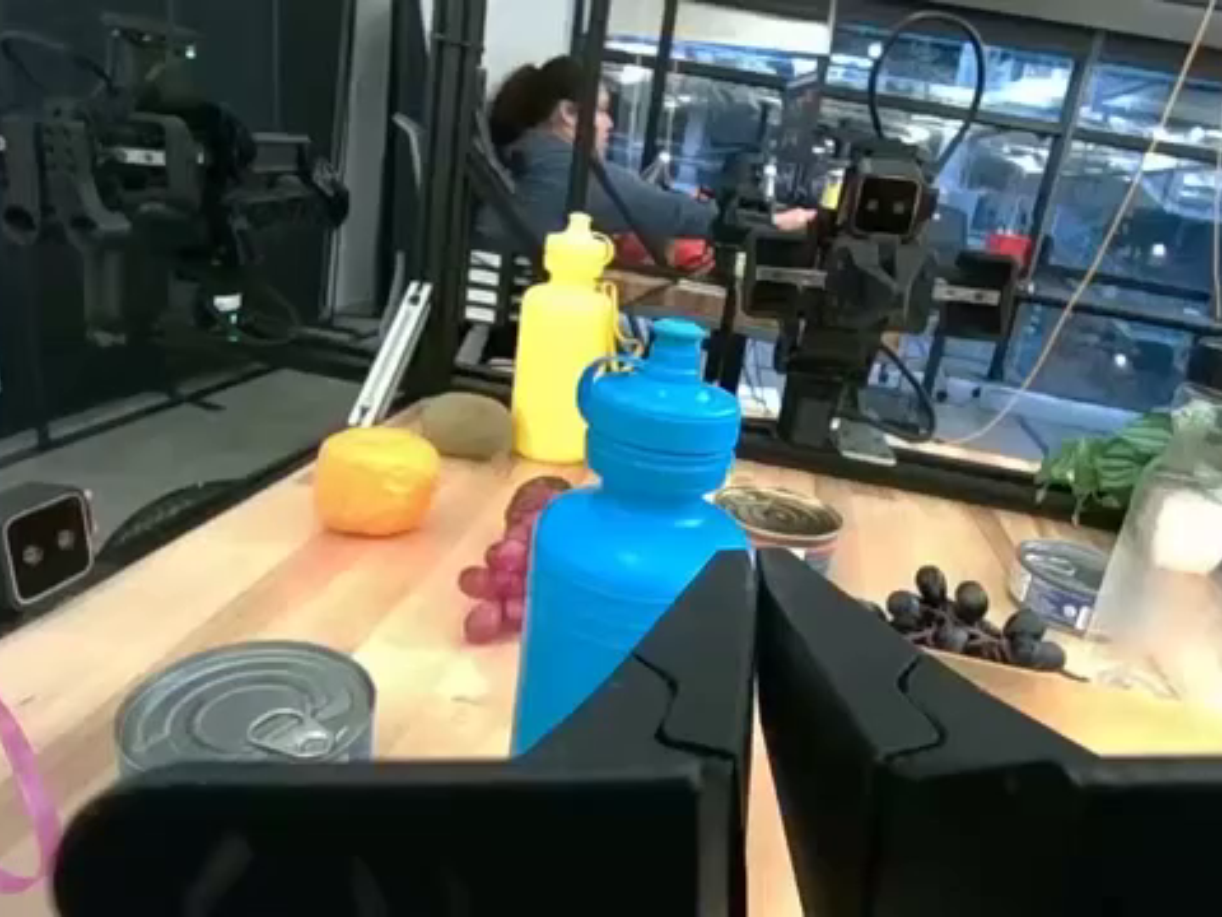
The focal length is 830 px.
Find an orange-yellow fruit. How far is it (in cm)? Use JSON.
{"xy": [375, 459], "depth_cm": 49.2}
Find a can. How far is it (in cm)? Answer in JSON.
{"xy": [255, 701], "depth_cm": 30.9}
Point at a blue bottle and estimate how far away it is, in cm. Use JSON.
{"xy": [630, 533], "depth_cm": 22.2}
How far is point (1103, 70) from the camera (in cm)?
428.7
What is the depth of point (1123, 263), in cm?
452.9
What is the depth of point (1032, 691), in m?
0.351
